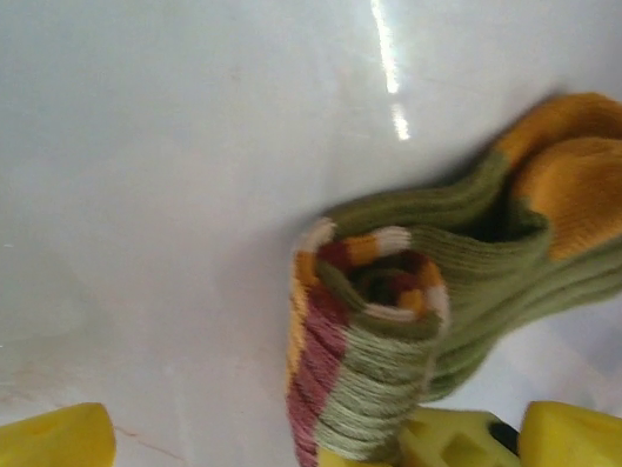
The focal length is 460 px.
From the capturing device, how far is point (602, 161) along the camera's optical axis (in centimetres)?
12.1

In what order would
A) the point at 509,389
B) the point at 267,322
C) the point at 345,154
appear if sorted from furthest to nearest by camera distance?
the point at 509,389 → the point at 267,322 → the point at 345,154

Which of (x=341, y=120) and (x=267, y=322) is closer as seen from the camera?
(x=341, y=120)

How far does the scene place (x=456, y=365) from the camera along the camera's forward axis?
15.5 cm

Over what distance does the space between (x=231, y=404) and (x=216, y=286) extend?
49 millimetres

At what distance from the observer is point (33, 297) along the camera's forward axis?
0.284 ft

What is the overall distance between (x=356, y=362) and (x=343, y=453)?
36 millimetres

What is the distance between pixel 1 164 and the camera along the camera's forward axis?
0.233 ft

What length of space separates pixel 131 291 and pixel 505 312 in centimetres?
11.5

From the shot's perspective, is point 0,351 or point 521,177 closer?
point 0,351

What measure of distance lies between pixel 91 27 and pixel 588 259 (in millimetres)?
159

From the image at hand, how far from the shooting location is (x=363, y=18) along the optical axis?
0.278 feet

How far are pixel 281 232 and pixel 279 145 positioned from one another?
0.022 metres

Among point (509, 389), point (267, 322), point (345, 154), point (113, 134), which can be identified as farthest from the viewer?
point (509, 389)

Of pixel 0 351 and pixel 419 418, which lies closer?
pixel 0 351

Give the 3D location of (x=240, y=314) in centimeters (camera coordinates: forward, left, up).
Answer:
(11.5, 1.8, -2.0)

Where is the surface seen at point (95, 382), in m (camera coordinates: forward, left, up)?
(0.107, 0.051, -0.035)

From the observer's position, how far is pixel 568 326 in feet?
0.743

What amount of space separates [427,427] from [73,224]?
104 millimetres

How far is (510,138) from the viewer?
4.70 inches

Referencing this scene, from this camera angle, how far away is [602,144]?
4.71 inches

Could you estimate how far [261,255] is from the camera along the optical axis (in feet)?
0.351

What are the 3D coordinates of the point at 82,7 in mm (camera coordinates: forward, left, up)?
(65, 32, 31)
